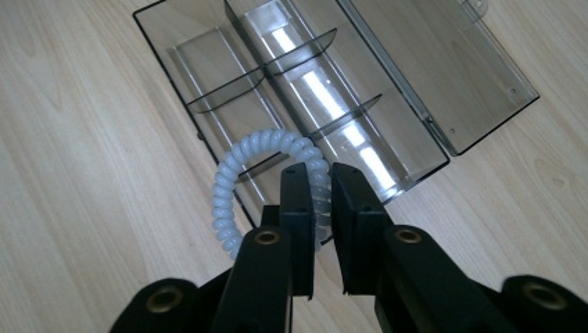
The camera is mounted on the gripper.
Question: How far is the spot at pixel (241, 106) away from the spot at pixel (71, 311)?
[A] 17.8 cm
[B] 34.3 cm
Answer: A

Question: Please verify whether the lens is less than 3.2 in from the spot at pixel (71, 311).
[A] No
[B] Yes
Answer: A

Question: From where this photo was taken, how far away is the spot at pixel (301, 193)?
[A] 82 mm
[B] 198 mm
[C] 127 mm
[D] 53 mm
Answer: A

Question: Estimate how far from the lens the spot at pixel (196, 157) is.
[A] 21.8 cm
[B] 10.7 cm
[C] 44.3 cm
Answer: A

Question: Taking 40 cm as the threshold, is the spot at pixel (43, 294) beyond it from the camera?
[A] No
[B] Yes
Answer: A

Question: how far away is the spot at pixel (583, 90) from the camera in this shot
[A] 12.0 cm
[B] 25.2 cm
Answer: B

